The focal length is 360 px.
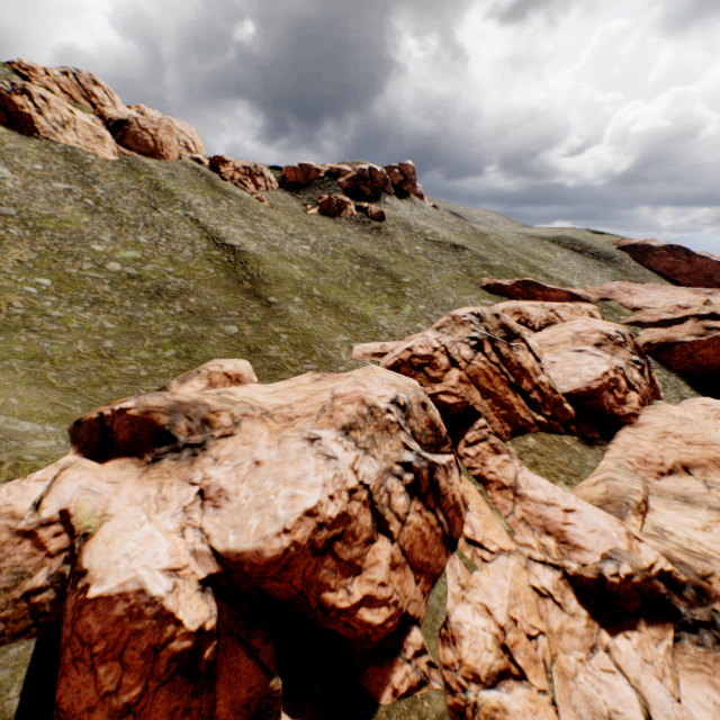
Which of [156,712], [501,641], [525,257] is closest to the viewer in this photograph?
[156,712]

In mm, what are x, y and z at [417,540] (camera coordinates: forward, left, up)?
(17328, -2789, -8691)

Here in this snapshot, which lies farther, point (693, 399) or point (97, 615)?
point (693, 399)

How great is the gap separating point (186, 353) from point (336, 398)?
14.5 m

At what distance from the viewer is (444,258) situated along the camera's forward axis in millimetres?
61062

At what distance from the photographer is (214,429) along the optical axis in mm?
20547

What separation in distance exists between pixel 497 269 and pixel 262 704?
206ft

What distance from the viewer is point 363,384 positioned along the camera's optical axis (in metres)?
22.4

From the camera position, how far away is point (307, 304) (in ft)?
125

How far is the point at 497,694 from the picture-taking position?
1463 cm

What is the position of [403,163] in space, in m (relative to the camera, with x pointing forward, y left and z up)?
(79.69, -9.59, 43.45)

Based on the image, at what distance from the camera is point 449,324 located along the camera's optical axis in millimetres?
32844

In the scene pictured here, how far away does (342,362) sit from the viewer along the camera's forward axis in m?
32.3

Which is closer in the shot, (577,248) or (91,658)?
(91,658)

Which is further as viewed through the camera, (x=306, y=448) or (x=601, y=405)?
(x=601, y=405)

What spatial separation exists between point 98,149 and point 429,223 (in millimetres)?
55655

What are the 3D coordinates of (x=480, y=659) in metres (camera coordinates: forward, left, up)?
(15.48, -5.20, -12.90)

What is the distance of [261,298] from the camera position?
3659 cm

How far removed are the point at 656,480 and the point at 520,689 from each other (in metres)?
20.5

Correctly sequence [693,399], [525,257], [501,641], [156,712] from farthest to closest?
1. [525,257]
2. [693,399]
3. [501,641]
4. [156,712]

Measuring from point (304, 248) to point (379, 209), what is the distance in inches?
838

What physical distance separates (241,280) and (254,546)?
30.3 m

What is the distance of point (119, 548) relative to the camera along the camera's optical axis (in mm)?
13812
